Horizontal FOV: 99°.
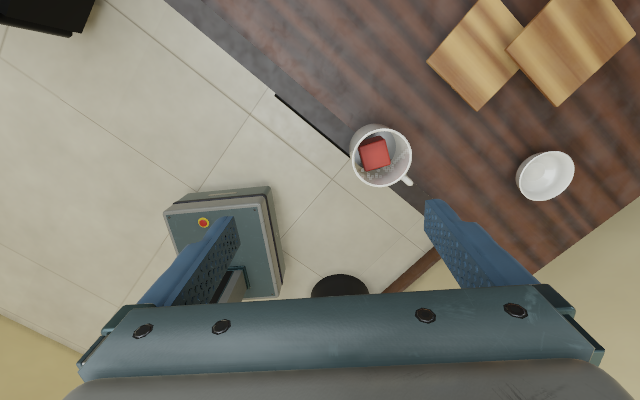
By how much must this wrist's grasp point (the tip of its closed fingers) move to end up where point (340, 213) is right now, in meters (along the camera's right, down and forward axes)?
(0.103, 0.058, 1.291)

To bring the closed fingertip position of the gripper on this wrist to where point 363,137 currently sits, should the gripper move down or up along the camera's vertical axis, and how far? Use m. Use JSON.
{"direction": "up", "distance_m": 0.115}

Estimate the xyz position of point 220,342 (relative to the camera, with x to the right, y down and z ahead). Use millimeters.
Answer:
(-24, 34, 65)

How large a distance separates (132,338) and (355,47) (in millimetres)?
531

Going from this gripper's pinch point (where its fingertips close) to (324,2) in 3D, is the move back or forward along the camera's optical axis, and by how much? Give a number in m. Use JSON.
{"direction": "forward", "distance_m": 0.302}

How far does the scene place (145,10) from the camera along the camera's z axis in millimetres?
1133

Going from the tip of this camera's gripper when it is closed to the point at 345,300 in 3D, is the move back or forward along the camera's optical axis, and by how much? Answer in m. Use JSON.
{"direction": "back", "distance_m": 0.090}

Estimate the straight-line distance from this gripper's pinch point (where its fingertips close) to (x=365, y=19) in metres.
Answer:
0.454

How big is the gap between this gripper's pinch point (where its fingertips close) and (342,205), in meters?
1.278

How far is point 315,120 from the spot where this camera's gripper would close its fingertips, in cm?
40.5

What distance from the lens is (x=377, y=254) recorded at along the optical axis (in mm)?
1542

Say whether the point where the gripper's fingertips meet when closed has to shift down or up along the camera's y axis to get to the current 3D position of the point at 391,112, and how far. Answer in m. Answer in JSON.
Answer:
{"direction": "up", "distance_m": 0.182}

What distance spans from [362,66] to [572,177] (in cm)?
45.3

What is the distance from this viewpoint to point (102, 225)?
151.4 cm

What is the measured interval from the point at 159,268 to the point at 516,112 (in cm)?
180.2

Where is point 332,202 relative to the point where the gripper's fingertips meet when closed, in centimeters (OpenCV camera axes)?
(6.0, 0.0, 126.8)

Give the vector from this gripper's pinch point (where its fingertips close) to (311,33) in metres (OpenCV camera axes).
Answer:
(-0.020, -0.306, 0.319)

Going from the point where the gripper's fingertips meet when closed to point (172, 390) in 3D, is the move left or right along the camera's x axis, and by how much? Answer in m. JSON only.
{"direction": "left", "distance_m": 0.035}

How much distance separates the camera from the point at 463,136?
541 millimetres

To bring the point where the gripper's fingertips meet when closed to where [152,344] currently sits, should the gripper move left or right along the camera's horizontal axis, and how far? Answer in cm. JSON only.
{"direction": "left", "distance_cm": 4.6}
